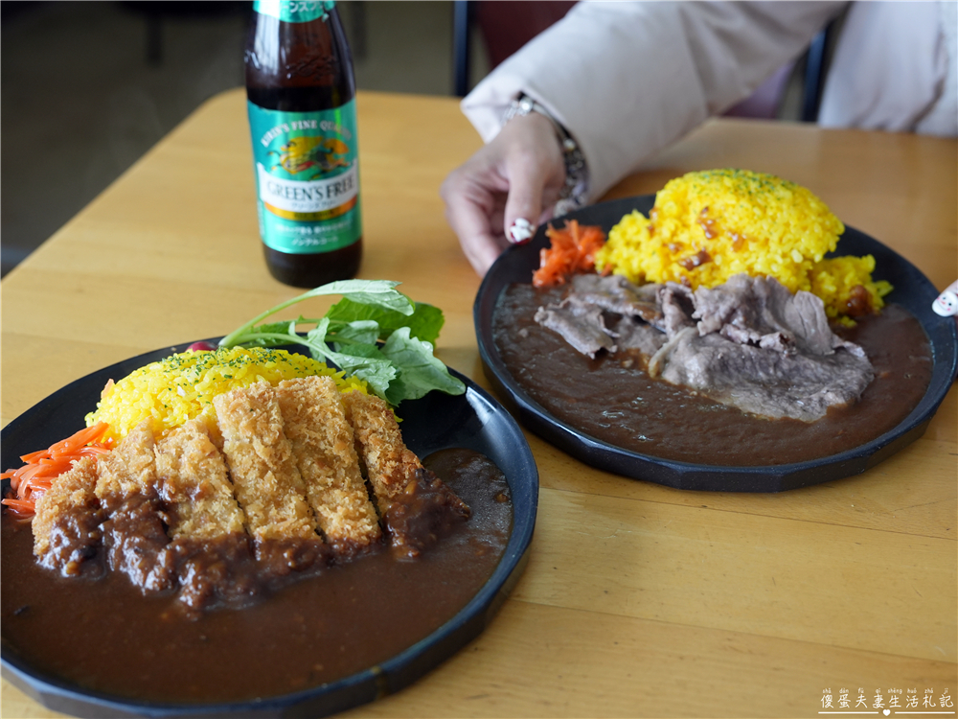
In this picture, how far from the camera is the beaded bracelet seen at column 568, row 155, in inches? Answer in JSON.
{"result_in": 30.0}
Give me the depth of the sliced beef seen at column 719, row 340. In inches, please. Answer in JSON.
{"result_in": 23.8}
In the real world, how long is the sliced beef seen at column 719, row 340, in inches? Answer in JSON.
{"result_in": 6.5}
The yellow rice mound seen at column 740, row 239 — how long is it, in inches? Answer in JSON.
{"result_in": 5.3}
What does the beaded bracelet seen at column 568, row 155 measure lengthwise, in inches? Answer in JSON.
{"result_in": 3.0}
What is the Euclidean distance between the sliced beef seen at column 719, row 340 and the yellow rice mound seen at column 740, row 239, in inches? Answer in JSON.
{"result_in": 2.7}
